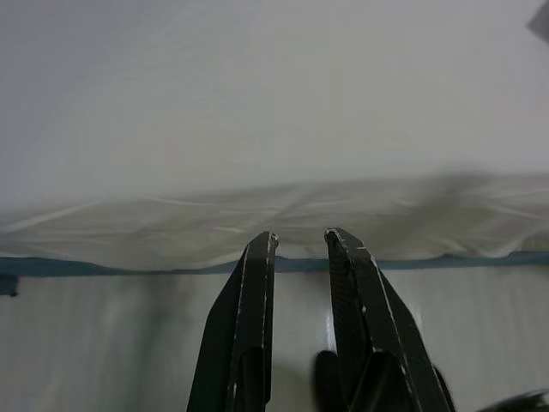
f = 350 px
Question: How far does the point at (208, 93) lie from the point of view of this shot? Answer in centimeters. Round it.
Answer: 35 centimeters

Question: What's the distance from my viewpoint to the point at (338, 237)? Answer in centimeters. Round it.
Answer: 10 centimeters

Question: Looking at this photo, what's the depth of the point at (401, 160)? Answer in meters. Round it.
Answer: 0.32 meters

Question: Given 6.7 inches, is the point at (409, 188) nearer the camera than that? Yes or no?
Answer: no

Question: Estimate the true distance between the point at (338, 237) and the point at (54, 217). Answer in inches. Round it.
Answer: 12 inches

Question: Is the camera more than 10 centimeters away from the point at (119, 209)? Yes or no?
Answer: yes

